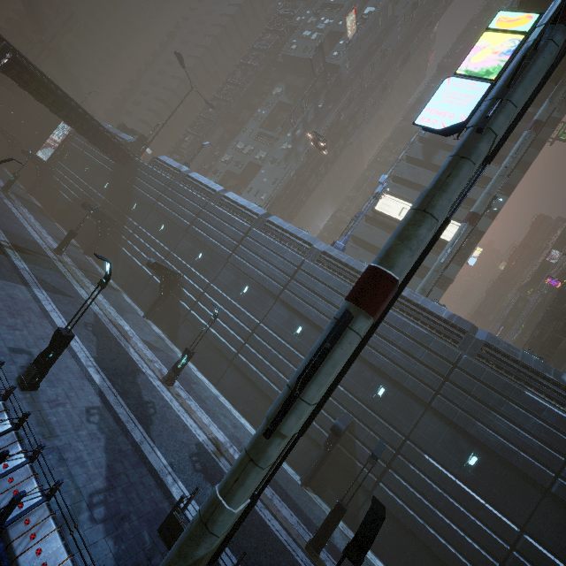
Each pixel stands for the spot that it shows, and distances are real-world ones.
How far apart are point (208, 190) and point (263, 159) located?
21125 millimetres

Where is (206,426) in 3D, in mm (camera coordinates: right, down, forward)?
(-4300, 8077, 15906)

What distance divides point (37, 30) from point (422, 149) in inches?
3006

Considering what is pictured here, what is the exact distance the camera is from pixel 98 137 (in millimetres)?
29891

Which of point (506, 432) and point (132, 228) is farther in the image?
point (132, 228)

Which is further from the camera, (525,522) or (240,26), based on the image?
(240,26)

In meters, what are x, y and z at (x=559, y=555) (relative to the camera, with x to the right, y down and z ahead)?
(12.86, 12.69, 13.16)

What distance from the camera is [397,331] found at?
1839 centimetres

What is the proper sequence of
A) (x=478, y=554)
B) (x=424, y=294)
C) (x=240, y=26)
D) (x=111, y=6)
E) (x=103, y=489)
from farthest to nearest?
(x=111, y=6), (x=240, y=26), (x=424, y=294), (x=478, y=554), (x=103, y=489)

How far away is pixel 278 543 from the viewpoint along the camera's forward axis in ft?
38.3

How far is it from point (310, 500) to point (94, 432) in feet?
40.0

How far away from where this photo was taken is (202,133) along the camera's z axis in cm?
4903

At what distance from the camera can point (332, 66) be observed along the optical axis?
43.5 m

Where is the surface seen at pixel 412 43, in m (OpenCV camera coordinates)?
(23.21, -42.85, 50.69)

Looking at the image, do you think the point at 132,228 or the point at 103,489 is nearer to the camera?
the point at 103,489

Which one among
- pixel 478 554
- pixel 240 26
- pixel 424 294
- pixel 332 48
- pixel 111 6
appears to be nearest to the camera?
pixel 478 554

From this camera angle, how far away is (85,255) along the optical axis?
30188mm

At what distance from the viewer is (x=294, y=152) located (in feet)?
145

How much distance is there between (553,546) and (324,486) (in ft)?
35.8

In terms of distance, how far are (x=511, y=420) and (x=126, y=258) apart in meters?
32.7

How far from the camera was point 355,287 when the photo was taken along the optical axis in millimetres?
7062

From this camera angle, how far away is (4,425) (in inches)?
319

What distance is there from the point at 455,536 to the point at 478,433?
5156mm
